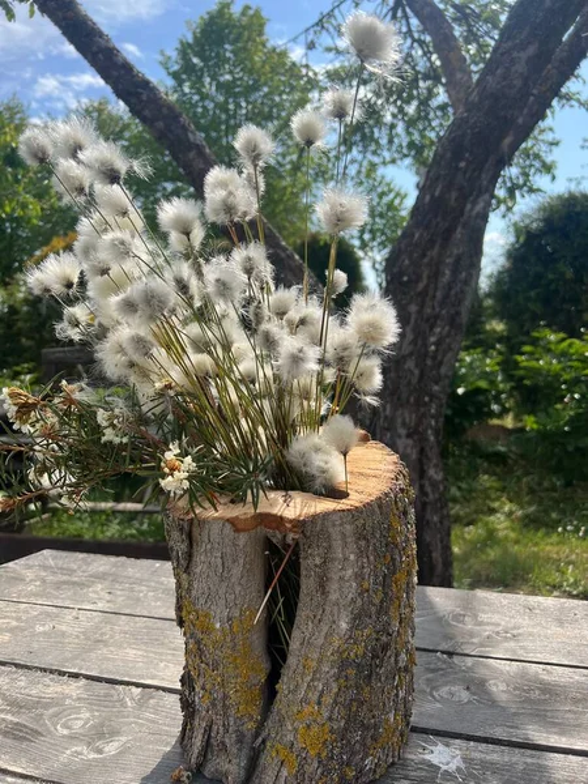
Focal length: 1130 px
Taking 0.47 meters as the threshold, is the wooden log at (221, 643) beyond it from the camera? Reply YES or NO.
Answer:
YES.
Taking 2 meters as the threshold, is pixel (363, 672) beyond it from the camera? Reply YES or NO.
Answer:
NO.
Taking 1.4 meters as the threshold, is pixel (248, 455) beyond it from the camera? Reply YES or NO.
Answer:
NO.
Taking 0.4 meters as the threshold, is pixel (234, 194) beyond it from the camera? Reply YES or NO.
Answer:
YES.
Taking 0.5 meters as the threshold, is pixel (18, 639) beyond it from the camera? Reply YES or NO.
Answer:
YES.
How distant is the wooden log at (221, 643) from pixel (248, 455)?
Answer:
122 millimeters.
